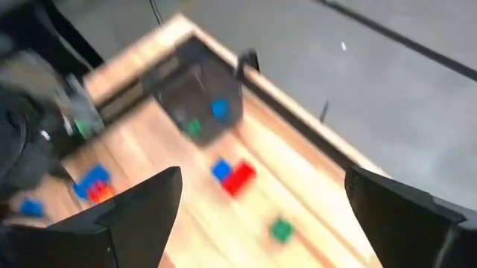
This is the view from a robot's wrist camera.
| the green block near column 282, row 230 L-R distance from jaws | Right: 1.9 inches |
| fingertips → the blue block near column 220, row 112 | 14.9 inches |
| the green block near column 282, row 230 depth along approach from the jaw tips | 8.1 inches |
